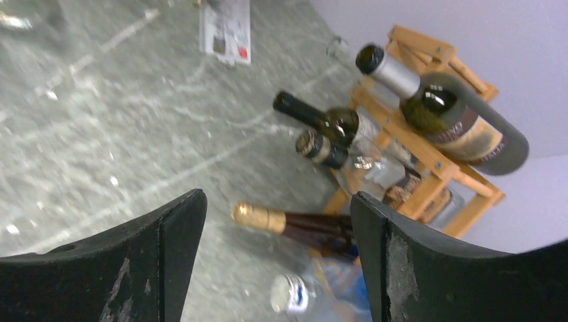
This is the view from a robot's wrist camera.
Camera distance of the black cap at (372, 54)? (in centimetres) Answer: Around 27.7 centimetres
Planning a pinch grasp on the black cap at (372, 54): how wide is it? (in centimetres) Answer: Around 2.8 centimetres
